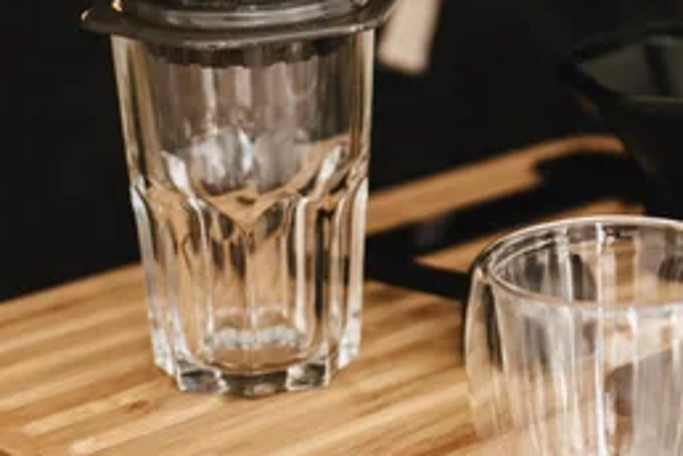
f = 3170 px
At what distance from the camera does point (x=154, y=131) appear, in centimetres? 109.4cm
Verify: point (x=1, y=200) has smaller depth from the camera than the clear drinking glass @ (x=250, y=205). no
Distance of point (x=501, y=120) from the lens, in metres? 1.634m
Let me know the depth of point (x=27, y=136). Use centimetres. 159.6cm
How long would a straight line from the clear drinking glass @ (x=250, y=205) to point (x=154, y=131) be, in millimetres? 42mm
